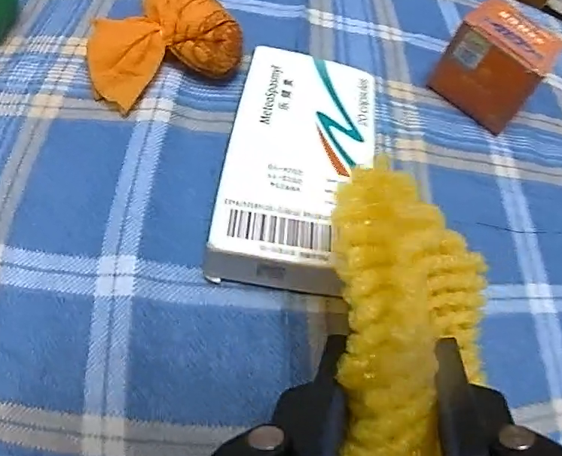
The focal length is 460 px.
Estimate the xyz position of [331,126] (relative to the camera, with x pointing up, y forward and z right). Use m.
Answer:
(0.035, 0.155, 0.016)

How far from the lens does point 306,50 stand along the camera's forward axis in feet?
0.67

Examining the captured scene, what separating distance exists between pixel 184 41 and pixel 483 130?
0.14 meters

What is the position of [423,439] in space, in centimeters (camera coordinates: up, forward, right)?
(-4.7, 9.0, 2.9)

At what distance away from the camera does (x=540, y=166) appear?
19.7 cm

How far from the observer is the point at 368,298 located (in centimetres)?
10.5

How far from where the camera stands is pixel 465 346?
112 mm

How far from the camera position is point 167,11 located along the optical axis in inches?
6.79

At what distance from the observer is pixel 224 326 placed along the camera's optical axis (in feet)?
0.44

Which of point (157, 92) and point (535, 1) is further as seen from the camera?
point (535, 1)

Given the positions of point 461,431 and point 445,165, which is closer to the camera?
point 461,431

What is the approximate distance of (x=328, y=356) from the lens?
10.7 centimetres

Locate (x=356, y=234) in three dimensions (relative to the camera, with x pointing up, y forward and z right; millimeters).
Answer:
(-2, 112, 18)

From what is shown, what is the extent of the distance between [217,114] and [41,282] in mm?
90

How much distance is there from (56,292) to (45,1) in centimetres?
15.8

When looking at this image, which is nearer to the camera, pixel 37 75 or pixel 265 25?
pixel 37 75

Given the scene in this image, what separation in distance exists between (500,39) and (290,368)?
0.16 m

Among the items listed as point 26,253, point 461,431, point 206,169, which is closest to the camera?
point 461,431

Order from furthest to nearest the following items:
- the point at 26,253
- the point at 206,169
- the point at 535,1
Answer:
the point at 535,1 → the point at 206,169 → the point at 26,253

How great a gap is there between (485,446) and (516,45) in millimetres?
170

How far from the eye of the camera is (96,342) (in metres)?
0.12

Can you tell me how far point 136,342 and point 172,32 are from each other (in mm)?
117

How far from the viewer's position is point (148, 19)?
173 mm
